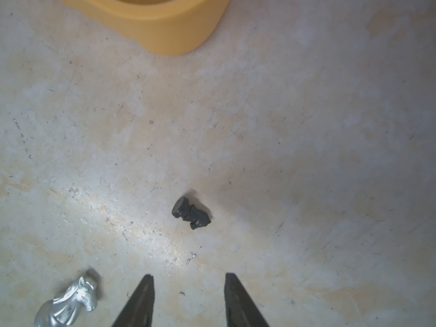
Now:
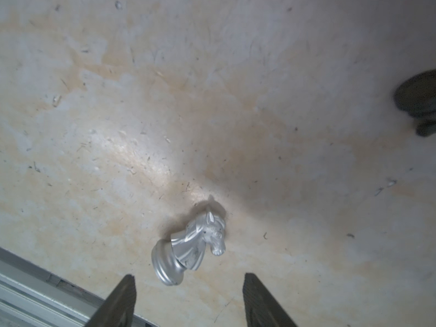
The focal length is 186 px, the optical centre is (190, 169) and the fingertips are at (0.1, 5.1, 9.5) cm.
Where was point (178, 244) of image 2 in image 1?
[57, 303]
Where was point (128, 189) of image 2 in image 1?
[32, 260]
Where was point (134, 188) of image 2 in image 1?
[36, 259]
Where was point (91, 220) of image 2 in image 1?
[3, 285]
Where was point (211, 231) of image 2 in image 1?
[82, 292]
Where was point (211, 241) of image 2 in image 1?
[82, 300]
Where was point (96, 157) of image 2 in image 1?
[12, 237]
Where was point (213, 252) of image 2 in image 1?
[85, 309]
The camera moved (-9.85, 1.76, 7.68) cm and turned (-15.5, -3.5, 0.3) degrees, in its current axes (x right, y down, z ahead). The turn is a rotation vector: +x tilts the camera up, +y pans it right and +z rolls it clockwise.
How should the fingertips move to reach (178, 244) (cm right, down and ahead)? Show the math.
In image 1: (57, 303)
Lens distortion: small
Without the rotation = (57, 303) rotated by (15.5, 3.5, -0.3) degrees = (90, 235)
Parallax in x = 90 − 178 = -88 px
Pixels from centre = 90 − 190 = -100 px
Depth = (focal length × move right − pixels from centre × move ahead) / parallax = (186 × (-9.85) − (-100) × 7.68) / (-88) = (-1832.1 − (-768)) / (-88) = -1064.1 / (-88) = 12.1 cm
Right of the camera ≈ -0.8 cm
Down from the camera ≈ 4.5 cm
Offset = (right, down, depth) − fingertips = (-0.8, 4.5, 12.1) − (0.1, 5.1, 9.5) = (-0.9, -0.6, 2.6) cm
Between the fingers? no
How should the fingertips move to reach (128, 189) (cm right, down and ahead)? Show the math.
In image 1: (32, 260)
Lens distortion: small
Without the rotation = (32, 260) rotated by (15.5, 3.5, -0.3) degrees = (63, 202)
Parallax in x = 63 − 128 = -65 px
Pixels from centre = 63 − 190 = -127 px
Depth = (focal length × move right − pixels from centre × move ahead) / parallax = (186 × (-9.85) − (-127) × 7.68) / (-65) = (-1832.1 − (-975.36)) / (-65) = -856.74 / (-65) = 13.2 cm
Right of the camera = (x − centre x) × depth / focal length = (128 − 190) × 13.2 / 186 = -4.4 cm
Down from the camera = (y − centre y) × depth / focal length = (189 − 169) × 13.2 / 186 = 1.4 cm
Offset = (right, down, depth) − fingertips = (-4.4, 1.4, 13.2) − (0.1, 5.1, 9.5) = (-4.5, -3.7, 3.7) cm
Between the fingers? no
